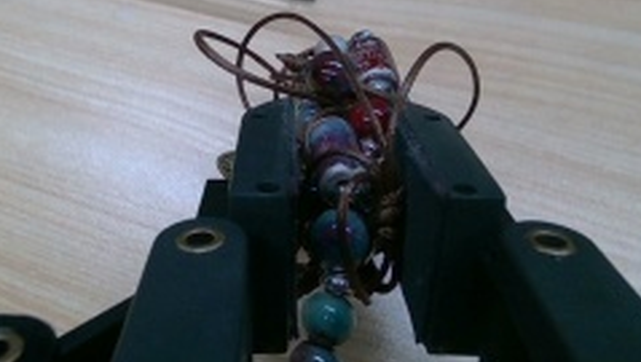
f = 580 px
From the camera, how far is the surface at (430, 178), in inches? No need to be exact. 3 inches
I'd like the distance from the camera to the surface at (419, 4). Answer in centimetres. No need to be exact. 17 centimetres
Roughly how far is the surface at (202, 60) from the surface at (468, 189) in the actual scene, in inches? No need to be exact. 4 inches
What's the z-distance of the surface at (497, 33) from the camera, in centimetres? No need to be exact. 17 centimetres
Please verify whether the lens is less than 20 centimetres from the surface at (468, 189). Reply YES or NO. YES
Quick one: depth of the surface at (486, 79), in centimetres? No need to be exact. 16 centimetres
